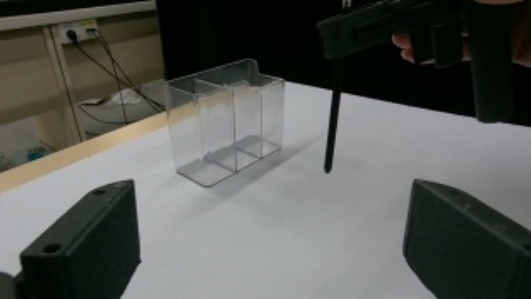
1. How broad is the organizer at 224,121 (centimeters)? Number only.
13.5
